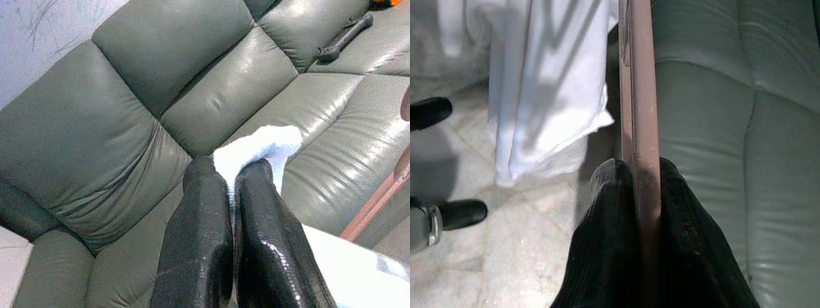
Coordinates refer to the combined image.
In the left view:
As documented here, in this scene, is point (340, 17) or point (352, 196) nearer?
point (352, 196)

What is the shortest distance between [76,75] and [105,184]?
0.39m

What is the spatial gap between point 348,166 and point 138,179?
670 millimetres

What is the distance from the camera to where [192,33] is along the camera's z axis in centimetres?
93.4

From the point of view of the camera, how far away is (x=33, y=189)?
0.89 metres

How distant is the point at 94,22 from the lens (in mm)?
967

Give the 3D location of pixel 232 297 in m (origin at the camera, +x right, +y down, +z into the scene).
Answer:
(0.006, 0.035, 0.063)

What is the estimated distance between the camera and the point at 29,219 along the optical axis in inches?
36.78

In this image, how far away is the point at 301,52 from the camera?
1.00 meters

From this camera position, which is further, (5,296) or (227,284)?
(5,296)

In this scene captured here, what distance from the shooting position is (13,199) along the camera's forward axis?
90.7 cm

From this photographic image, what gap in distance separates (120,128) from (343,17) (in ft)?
3.04

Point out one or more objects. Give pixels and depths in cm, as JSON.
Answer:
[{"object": "white cloth", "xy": [256, 145], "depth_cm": 9.3}]

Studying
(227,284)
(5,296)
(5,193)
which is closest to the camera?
(227,284)

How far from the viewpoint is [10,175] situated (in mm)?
877

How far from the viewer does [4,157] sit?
2.809ft

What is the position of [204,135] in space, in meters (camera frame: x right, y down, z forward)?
(-0.011, -0.068, 0.972)

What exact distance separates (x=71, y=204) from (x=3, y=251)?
0.775 ft
